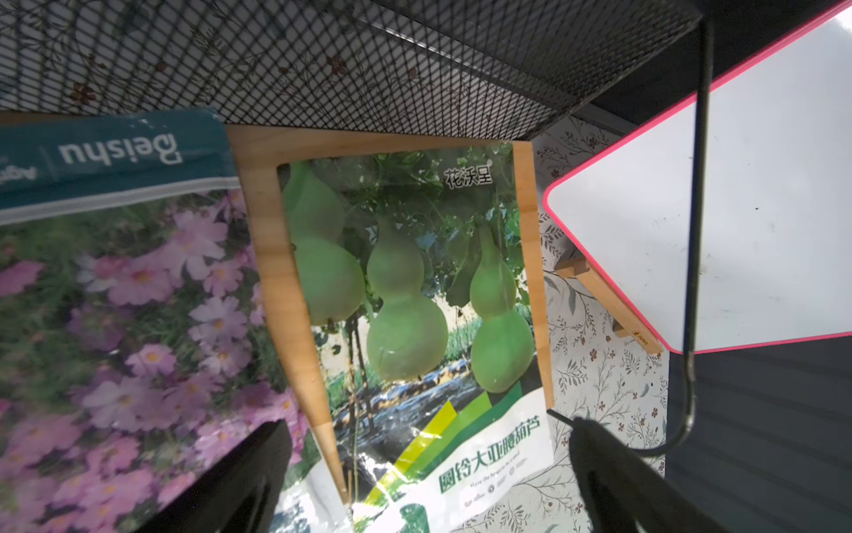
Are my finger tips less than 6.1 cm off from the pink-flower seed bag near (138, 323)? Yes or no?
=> No.
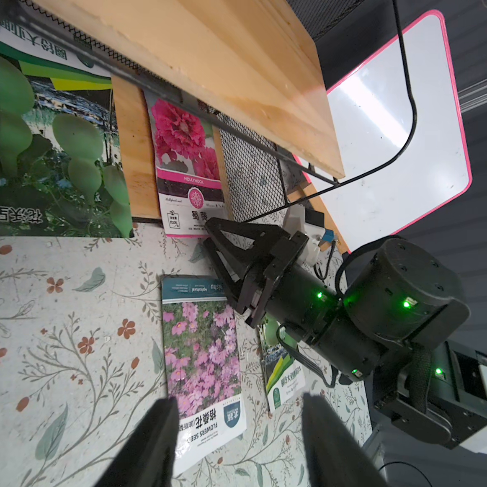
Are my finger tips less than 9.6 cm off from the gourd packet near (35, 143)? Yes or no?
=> No.
